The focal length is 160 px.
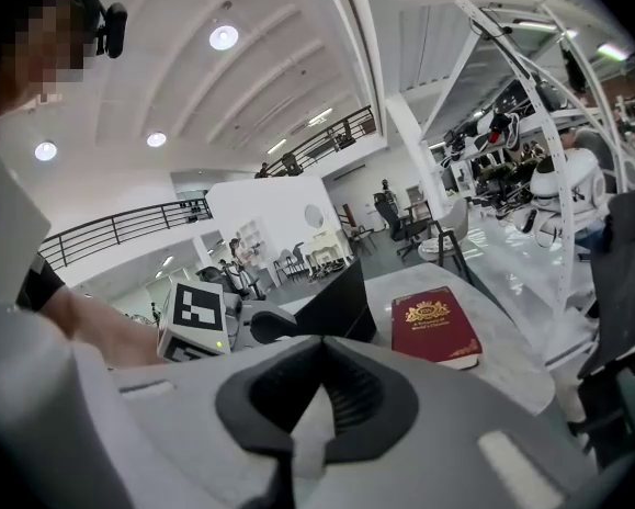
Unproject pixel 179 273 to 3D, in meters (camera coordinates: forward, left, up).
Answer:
(5.436, 5.449, -0.754)

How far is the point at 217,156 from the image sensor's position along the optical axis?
19.534 feet

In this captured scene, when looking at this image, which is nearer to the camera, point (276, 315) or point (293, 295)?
point (276, 315)

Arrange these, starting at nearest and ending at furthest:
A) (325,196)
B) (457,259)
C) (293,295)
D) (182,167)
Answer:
(457,259) < (293,295) < (325,196) < (182,167)

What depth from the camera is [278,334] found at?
25.0 cm

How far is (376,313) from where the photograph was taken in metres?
0.489

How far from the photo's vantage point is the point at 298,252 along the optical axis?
13.879 ft

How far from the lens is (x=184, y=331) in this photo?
121mm

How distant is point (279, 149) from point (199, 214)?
202.45 inches

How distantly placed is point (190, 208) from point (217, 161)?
252.7cm

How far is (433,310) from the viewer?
319 mm

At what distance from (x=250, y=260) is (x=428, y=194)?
4.314 metres

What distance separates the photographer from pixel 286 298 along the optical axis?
3.212m

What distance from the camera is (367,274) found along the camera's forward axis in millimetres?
2672

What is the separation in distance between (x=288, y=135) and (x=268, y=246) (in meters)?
6.078

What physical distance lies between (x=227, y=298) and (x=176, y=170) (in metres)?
7.272

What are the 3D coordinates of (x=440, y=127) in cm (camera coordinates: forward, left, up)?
(131.4, -136.8, 142.6)

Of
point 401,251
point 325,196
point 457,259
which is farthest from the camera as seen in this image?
point 325,196

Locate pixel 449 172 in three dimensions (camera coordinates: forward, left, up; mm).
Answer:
(5658, -5763, 3609)

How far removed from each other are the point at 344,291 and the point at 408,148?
104.82 inches

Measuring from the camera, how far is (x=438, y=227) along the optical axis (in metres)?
1.491

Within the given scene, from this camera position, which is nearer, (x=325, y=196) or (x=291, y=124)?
(x=325, y=196)

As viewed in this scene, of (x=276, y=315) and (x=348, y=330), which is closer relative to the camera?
(x=276, y=315)
